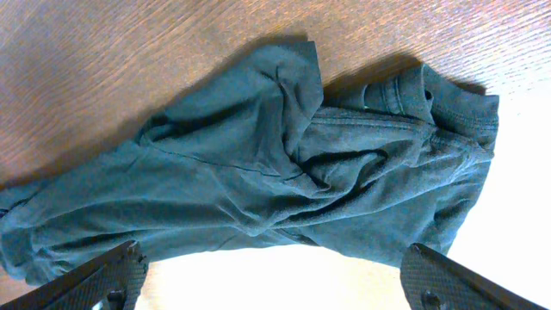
Q: In the direction the fingers point, how far is the clothes at pixel column 284, row 180 ahead of the jaws (cm)? A rough figure will do. Answer in JSON.
A: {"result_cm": 12}
Q: Is my end effector aligned on the clothes at pixel column 284, row 180 inside 2 cm? Answer in JSON.
A: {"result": false}
